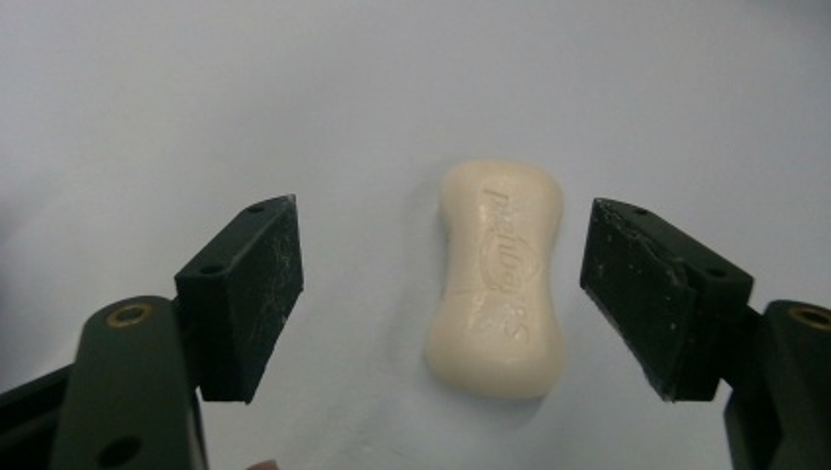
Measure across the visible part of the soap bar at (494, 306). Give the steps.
Physical size ≈ 9.0 cm
Edge pixels: (494, 161), (494, 396)
Size in pixels = 396 − 161 = 235 px
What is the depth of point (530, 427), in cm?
16.8
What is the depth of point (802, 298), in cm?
18.9
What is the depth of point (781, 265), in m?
0.193
